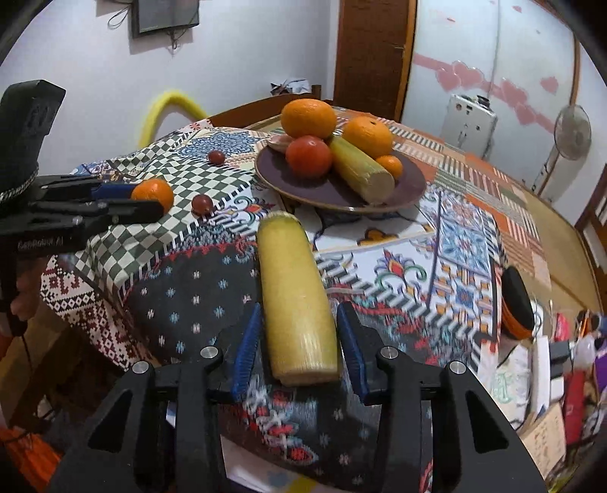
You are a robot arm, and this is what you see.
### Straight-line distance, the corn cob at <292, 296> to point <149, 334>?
~10.5 cm

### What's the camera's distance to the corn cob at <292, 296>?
~11.8 cm

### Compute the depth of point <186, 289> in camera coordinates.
~15.6 cm

